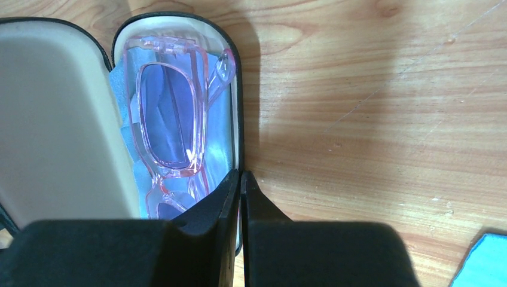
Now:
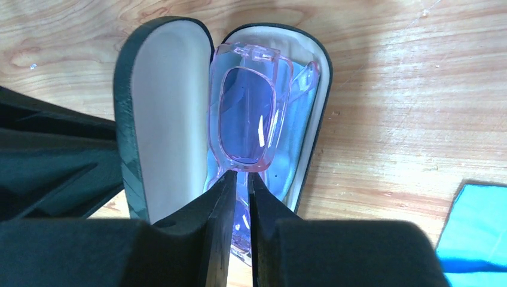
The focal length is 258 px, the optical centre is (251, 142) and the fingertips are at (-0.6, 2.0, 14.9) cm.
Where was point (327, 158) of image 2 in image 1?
[326, 191]
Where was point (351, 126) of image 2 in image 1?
[355, 160]
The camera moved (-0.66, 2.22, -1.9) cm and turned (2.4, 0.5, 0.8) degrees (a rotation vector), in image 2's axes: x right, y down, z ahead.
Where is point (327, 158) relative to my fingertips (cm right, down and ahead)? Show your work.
Same point in image 1: (326, 191)
Lens distortion: small
Without the rotation = (326, 191) rotated by (-2.4, -0.5, -0.8) degrees = (325, 201)
Shift in y = 201 - 158 = 43 px
Pixels from centre = 201 - 142 = 59 px
Depth = (focal length * move down - pixels from centre * move ahead) / shift = (258 * 2.22 - 59 * (-1.9)) / 43 = (572.76 - (-112.1)) / 43 = 684.86 / 43 = 15.9 cm
Right of the camera = (x - centre x) * depth / focal length = (327 - 251) * 15.9 / 258 = 4.7 cm
Down from the camera = (y - centre y) * depth / focal length = (158 - 142) * 15.9 / 258 = 1.0 cm
Offset = (right, down, depth) - fingertips = (4.7, 1.0, 15.9) - (-0.6, 2.0, 14.9) = (5.3, -1.0, 1.0) cm
Between the fingers? no
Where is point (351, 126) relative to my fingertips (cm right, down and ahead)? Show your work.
Same point in image 1: (355, 160)
Lens distortion: small
Without the rotation = (355, 160) rotated by (-2.4, -0.5, -0.8) degrees = (353, 169)
Shift in y = 169 - 126 = 43 px
Pixels from centre = 169 - 142 = 27 px
Depth = (focal length * move down - pixels from centre * move ahead) / shift = (258 * 2.22 - 27 * (-1.9)) / 43 = (572.76 - (-51.3)) / 43 = 624.06 / 43 = 14.5 cm
Right of the camera = (x - centre x) * depth / focal length = (351 - 251) * 14.5 / 258 = 5.6 cm
Down from the camera = (y - centre y) * depth / focal length = (126 - 142) * 14.5 / 258 = -0.9 cm
Offset = (right, down, depth) - fingertips = (5.6, -0.9, 14.5) - (-0.6, 2.0, 14.9) = (6.2, -2.9, -0.4) cm
Between the fingers? no
